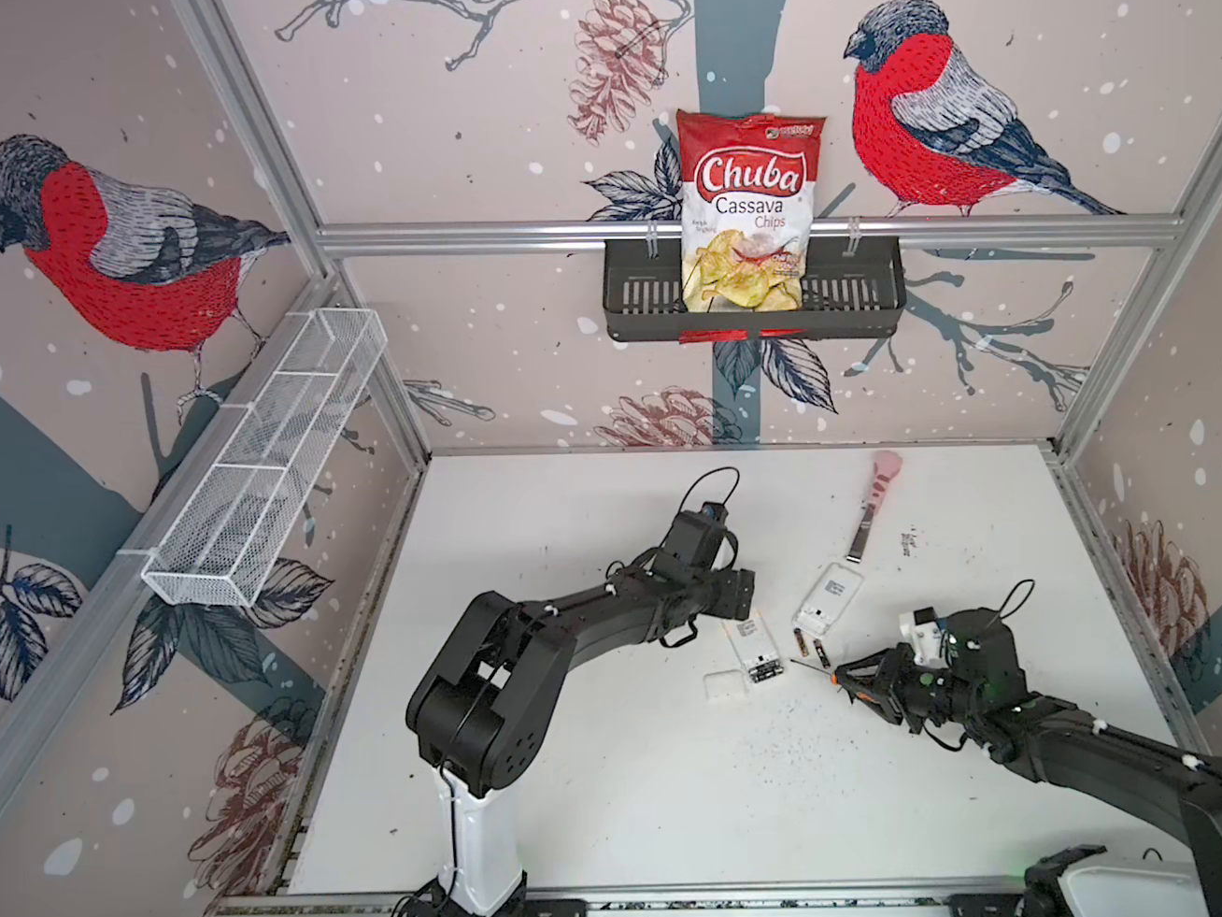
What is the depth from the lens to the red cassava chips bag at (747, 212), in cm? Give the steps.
Opposite edges: (680, 212), (814, 212)
True size ≈ 17.1 cm
Size in pixels = 814 − 680 = 134 px
Focal length ≈ 680 px
Distance = focal length × true size ÷ size in pixels = 680 × 17.1 ÷ 134 = 86.8 cm
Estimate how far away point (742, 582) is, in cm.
90.3
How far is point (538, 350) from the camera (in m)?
1.13
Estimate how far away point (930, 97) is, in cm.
85.4
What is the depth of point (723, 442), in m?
1.27
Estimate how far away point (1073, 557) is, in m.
1.11
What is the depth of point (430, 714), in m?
0.52
